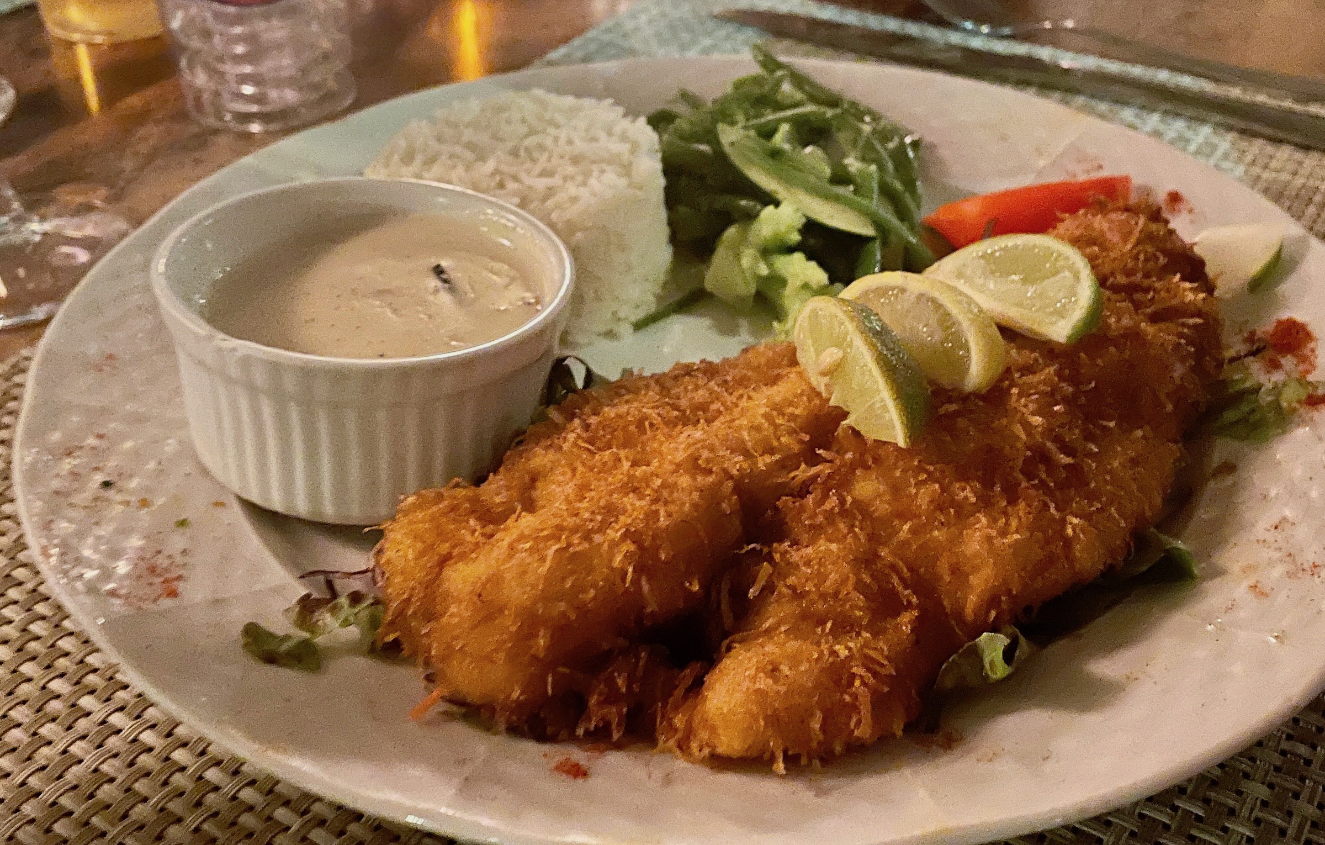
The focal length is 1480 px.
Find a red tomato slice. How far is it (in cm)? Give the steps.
Pixel: (1023, 208)
Opposite edges: (928, 224), (1129, 184)
Size in the image = sqrt((1129 - 928)^2 + (224 - 184)^2) = 205 px
True size ≈ 5.8 cm
Depth = focal length * true size / size in the image = 1480 * 5.8 / 205 = 41.9 cm
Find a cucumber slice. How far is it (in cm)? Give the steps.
Pixel: (1240, 256)
Opposite edges: (1206, 263), (1283, 247)
Size in the image = sqrt((1283 - 1206)^2 + (263 - 247)^2) = 79 px
True size ≈ 2.0 cm
Depth = focal length * true size / size in the image = 1480 * 2.0 / 79 = 37.5 cm
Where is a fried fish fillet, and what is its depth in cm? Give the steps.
Pixel: (964, 513)
Opposite edges: (689, 755), (1210, 286)
Size in the image = sqrt((1210 - 689)^2 + (755 - 286)^2) = 701 px
True size ≈ 14.0 cm
Depth = focal length * true size / size in the image = 1480 * 14.0 / 701 = 29.6 cm
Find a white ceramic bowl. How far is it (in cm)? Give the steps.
Pixel: (350, 401)
Opposite edges: (175, 350), (545, 374)
Size in the image = sqrt((545 - 175)^2 + (374 - 350)^2) = 371 px
True size ≈ 8.0 cm
Depth = focal length * true size / size in the image = 1480 * 8.0 / 371 = 31.9 cm
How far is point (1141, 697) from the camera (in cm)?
27.0
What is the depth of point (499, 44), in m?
0.57
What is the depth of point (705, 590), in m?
0.29
